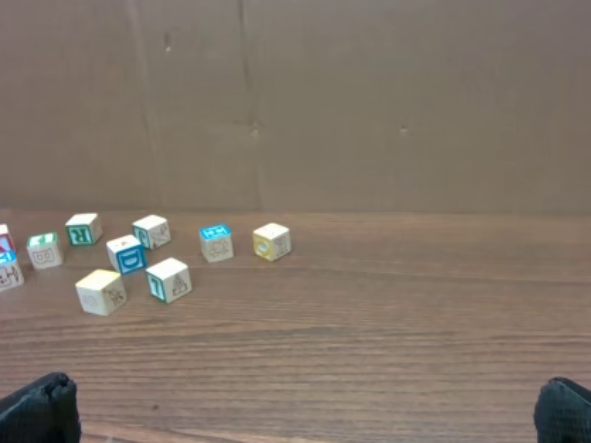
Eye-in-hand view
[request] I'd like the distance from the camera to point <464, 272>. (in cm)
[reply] around 47.8cm
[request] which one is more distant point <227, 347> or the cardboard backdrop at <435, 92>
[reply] the cardboard backdrop at <435, 92>
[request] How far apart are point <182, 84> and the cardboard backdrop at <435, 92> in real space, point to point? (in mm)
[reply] around 324mm
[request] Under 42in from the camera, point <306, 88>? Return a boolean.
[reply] true
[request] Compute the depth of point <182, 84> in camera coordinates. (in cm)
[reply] around 61.0cm
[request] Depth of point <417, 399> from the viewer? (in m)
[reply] around 0.326m
